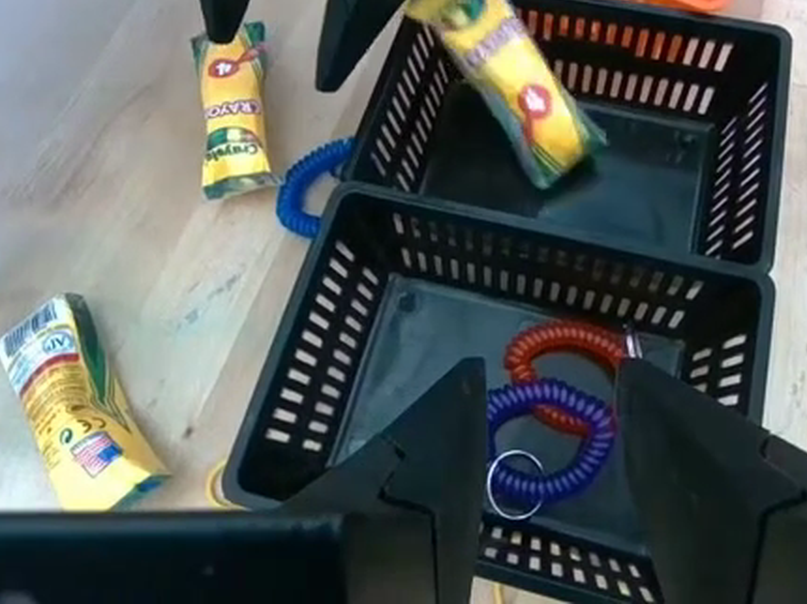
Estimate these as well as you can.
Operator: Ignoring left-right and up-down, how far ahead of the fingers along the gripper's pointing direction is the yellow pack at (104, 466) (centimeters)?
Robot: 7.9 centimeters
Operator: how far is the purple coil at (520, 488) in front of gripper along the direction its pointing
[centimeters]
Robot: 8.5 centimeters
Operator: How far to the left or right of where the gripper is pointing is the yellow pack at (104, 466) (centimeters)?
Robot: Left 14.6 centimeters
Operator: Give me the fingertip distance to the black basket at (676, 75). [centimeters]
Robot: 20.3 centimeters
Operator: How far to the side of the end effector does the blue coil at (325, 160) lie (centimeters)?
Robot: Left 8.8 centimeters
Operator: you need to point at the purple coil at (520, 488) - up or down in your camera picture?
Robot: Down
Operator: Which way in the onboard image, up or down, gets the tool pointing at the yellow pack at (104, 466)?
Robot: Down
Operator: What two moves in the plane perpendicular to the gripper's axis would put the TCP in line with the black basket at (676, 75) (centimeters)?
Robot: Right 7.1 centimeters, up 4.6 centimeters
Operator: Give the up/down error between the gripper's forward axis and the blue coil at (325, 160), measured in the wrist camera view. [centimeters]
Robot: Up 0.8 centimeters
